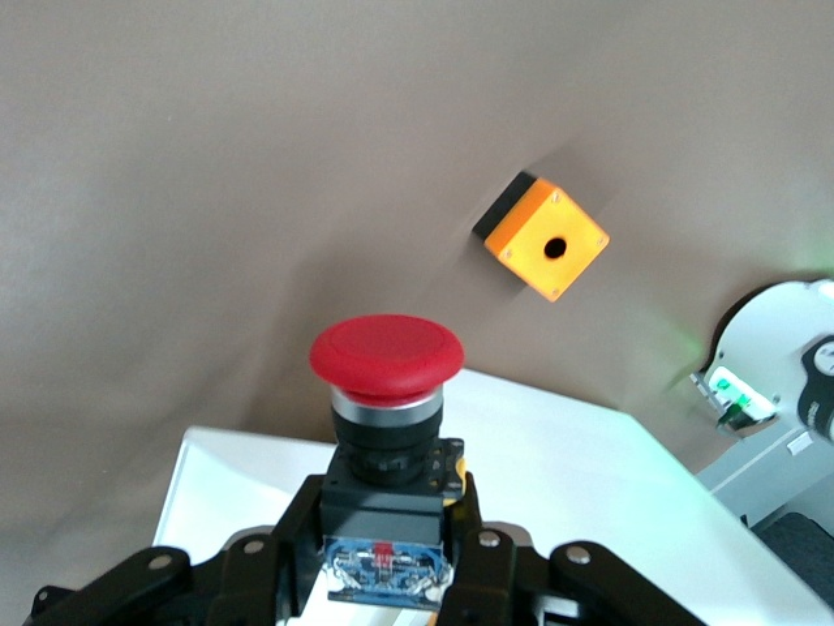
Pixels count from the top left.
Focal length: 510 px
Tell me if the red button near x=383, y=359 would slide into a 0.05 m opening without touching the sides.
Yep.
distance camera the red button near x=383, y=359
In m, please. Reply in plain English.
The range from the camera to the red button near x=383, y=359 is 0.126 m.
